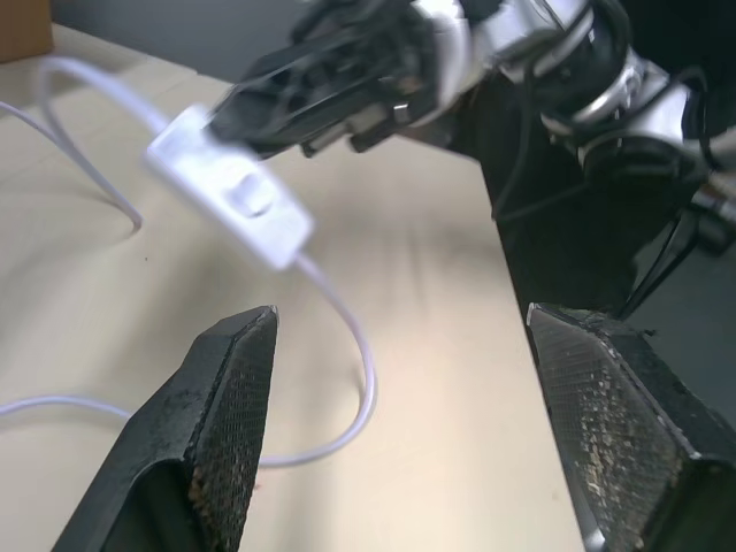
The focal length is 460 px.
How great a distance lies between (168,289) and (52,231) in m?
0.085

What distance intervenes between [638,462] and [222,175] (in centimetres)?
13.3

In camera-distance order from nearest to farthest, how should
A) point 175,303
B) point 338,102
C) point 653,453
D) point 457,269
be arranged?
point 653,453, point 338,102, point 175,303, point 457,269

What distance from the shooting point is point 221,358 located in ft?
0.240

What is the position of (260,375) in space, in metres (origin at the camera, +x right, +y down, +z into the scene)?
(-0.021, 0.019, 0.086)

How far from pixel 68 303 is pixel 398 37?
213 millimetres

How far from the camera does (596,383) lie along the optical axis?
2.89 inches

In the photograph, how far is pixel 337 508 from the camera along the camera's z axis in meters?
0.196

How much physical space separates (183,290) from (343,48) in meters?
0.169

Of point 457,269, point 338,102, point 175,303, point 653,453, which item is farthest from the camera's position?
point 457,269

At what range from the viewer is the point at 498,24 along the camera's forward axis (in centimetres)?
23.2

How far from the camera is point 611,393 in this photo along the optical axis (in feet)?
0.227

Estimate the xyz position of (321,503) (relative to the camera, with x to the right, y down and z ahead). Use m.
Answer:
(-0.021, 0.098, 0.196)

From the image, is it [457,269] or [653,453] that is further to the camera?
[457,269]

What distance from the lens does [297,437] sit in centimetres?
21.7

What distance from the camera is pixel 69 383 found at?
0.665ft

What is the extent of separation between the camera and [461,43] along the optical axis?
0.682 feet

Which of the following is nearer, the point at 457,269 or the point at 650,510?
the point at 650,510

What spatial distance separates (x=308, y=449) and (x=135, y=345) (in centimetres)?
10.4

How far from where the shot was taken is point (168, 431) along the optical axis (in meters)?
0.061

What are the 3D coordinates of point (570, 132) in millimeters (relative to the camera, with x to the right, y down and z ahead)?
(138, -100, 309)

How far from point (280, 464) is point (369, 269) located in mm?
168

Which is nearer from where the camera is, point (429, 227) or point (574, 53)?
point (574, 53)
